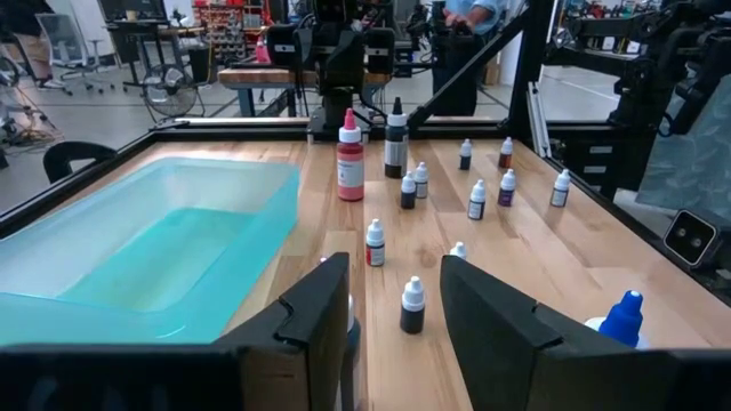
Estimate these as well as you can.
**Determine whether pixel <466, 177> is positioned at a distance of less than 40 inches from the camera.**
yep

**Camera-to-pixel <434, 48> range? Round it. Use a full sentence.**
Pixel <434, 48> appears at a camera distance of 67 inches.

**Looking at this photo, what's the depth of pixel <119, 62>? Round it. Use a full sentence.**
The camera is separated from pixel <119, 62> by 178 inches.

